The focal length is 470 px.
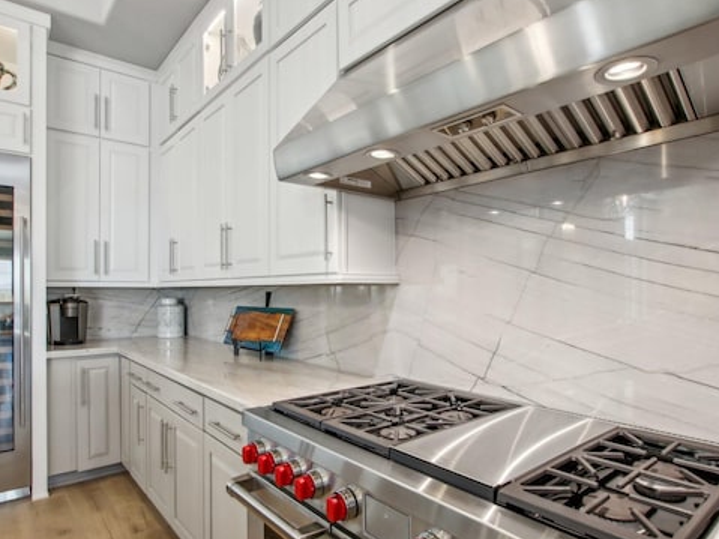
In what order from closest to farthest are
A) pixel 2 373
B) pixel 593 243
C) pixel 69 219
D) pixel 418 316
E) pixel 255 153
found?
1. pixel 593 243
2. pixel 418 316
3. pixel 255 153
4. pixel 2 373
5. pixel 69 219

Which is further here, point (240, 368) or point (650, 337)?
point (240, 368)

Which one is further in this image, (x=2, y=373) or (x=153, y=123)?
(x=153, y=123)

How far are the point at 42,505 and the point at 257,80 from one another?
2520 millimetres

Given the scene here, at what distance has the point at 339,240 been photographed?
164cm

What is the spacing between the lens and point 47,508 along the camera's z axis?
8.37ft

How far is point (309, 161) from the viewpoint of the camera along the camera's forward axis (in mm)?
1335

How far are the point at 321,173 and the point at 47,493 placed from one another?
2605 millimetres

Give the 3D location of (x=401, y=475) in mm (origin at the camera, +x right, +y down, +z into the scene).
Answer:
(81, 395, 889)

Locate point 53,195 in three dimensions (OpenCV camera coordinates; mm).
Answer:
(-1932, -461, 3060)

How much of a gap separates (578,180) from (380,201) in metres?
0.73

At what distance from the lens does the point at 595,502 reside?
2.28ft

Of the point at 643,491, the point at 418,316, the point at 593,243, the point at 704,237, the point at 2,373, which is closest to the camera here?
the point at 643,491

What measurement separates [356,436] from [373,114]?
73cm

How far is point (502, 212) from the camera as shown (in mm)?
1437

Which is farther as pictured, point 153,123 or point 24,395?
point 153,123

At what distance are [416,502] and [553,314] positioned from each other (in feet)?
2.34

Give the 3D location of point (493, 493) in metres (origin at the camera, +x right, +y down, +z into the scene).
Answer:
(0.22, 0.37, 0.76)

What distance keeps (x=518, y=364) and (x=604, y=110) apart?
2.36ft

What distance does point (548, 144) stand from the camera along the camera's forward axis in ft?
4.05

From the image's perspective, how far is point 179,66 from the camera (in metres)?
3.01

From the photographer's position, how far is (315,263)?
5.56 ft

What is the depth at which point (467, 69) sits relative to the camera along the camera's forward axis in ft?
2.89
